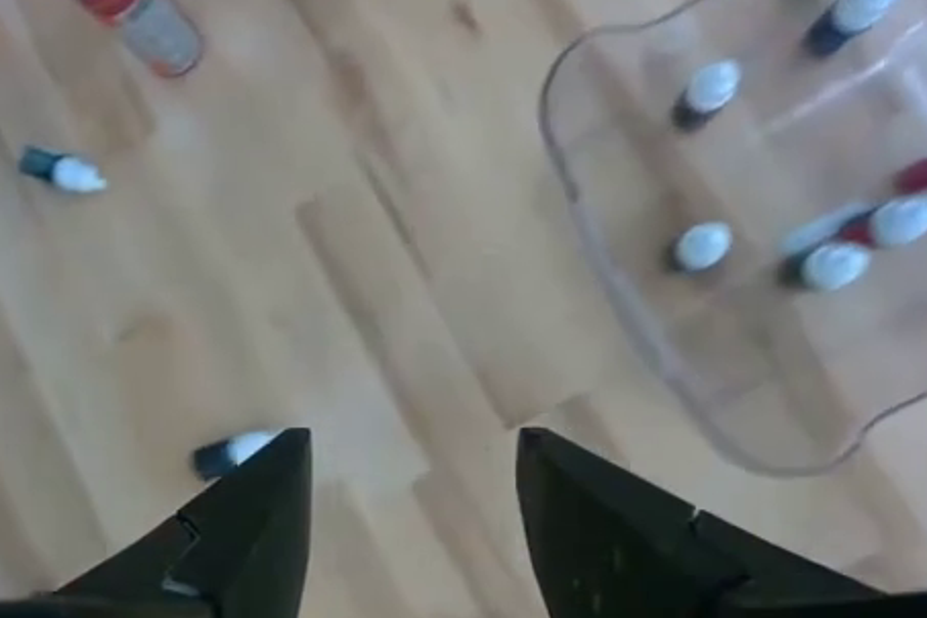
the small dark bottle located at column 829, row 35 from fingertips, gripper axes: 20.5cm right, 8.5cm up, 24.3cm forward
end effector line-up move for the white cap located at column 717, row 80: 14.1cm right, 6.4cm up
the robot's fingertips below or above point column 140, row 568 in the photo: above
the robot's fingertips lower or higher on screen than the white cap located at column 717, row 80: lower
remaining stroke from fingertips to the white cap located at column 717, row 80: 21.2cm
